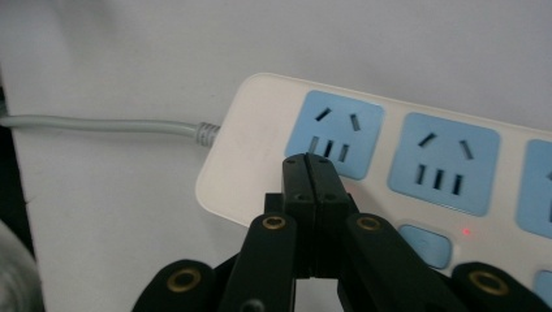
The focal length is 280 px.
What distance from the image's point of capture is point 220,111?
0.168 m

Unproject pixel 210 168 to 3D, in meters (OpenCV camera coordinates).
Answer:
(-0.029, 0.006, 0.125)

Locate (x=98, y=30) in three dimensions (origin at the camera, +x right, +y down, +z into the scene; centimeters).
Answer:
(-13.7, -9.7, 21.6)

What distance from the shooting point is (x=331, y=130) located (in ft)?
0.388

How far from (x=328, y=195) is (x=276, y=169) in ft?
0.147

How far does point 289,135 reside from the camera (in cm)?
12.2

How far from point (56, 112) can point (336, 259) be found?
216 mm

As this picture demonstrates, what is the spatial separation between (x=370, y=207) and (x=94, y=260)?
147 millimetres

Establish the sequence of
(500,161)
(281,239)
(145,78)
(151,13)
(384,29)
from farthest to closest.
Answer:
(151,13) > (145,78) > (384,29) > (500,161) > (281,239)

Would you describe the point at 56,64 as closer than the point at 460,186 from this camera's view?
No

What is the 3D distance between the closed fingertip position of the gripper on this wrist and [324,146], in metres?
0.016

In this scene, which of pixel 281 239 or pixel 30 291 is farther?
pixel 30 291

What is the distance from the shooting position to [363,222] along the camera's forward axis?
70 mm

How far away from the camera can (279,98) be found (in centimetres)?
12.9

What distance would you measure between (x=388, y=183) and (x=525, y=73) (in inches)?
4.00

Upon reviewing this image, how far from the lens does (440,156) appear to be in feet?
0.348

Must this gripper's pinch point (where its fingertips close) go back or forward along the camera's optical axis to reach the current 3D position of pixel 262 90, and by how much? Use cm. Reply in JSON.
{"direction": "forward", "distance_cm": 2.0}

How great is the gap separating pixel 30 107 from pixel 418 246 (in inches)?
10.18

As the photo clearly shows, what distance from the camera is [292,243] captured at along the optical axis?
0.062 meters

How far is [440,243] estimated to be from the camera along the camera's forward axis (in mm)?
97

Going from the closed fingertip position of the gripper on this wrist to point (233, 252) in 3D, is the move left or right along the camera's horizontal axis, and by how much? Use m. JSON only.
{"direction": "left", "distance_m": 0.029}

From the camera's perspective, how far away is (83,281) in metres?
0.150

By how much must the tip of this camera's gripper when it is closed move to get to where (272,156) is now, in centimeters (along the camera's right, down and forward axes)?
(-1.0, -0.6, 0.8)

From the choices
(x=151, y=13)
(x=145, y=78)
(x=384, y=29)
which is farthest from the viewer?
(x=151, y=13)

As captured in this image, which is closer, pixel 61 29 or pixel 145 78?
pixel 145 78

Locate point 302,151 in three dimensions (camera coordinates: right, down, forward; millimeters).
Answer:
(11, -2, 118)

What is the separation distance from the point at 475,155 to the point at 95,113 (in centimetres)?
21.3
